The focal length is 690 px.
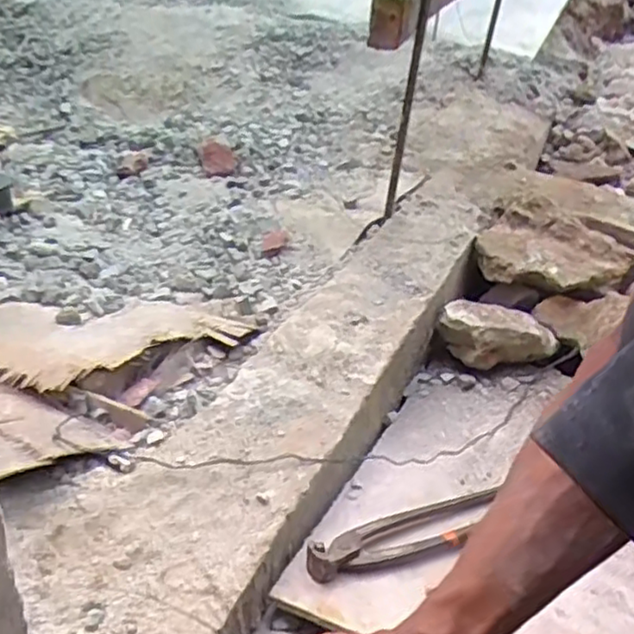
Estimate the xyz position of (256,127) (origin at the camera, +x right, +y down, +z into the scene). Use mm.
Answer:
(-109, -341, 1239)

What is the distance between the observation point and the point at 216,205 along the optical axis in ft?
3.458

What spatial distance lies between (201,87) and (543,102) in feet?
2.170

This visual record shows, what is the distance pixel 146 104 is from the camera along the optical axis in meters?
1.277

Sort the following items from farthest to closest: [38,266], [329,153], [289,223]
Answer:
[329,153], [289,223], [38,266]

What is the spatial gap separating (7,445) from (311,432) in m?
0.268

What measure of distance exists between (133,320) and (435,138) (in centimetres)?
68.5

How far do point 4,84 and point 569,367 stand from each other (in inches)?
44.89

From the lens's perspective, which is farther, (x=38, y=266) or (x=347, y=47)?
(x=347, y=47)

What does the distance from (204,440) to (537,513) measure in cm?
34.6

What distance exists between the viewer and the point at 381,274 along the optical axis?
88.9cm

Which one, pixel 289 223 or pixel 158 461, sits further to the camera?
pixel 289 223

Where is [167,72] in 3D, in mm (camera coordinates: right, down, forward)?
(-285, -467, 1312)

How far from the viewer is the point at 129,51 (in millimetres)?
1331

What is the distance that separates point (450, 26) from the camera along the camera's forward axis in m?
1.391

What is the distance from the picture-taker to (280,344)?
0.753 m

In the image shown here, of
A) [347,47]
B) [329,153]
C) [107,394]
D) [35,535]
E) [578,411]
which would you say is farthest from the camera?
[347,47]

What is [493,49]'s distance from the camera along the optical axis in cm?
138.7

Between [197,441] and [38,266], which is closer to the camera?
[197,441]

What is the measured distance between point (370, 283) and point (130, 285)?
1.005ft

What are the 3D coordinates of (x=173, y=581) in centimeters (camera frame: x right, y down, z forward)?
(-10.9, 20.1, 52.3)

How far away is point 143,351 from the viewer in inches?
28.48

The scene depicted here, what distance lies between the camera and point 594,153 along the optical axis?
1.283 m
